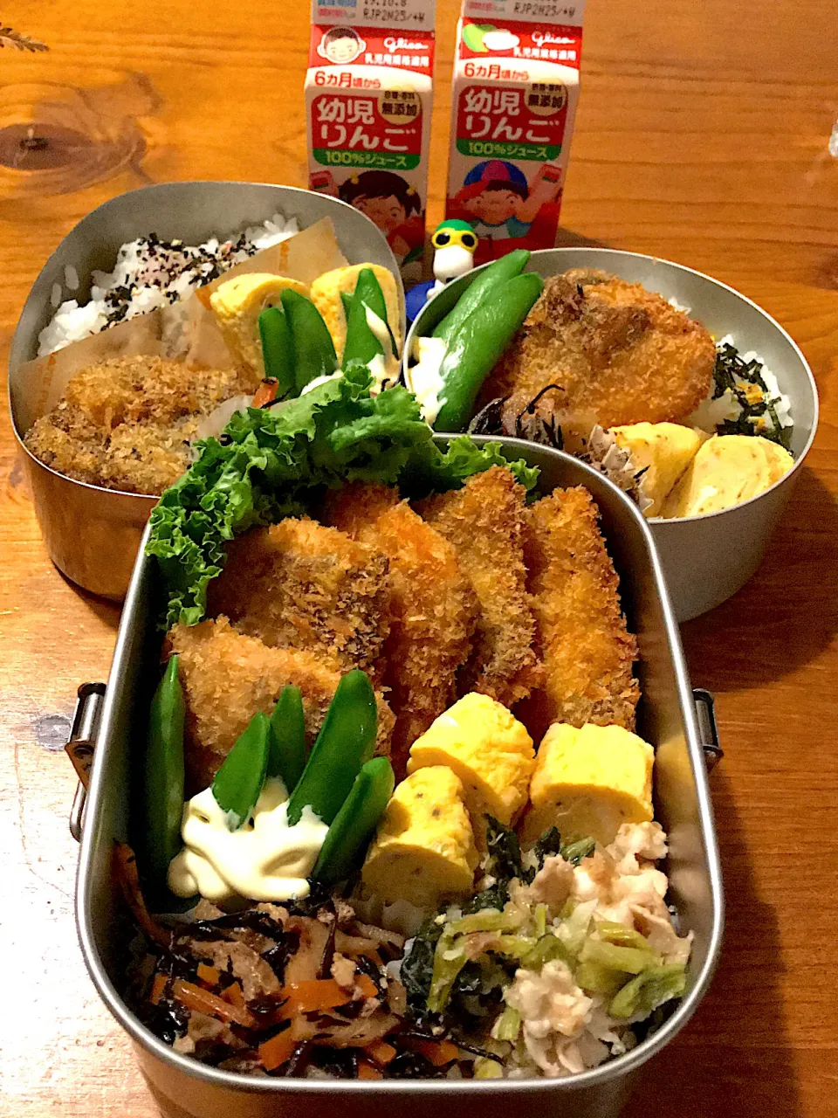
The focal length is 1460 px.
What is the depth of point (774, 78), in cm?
63.2
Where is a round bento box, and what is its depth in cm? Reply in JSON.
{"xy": [90, 246], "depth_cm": 48.1}
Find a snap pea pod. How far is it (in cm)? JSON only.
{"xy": [163, 774], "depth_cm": 30.4}
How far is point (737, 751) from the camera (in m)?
0.388
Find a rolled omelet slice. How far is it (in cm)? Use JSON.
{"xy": [422, 842], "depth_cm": 29.4}
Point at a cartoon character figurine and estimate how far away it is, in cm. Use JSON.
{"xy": [445, 262], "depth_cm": 47.9}
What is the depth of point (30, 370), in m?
0.420
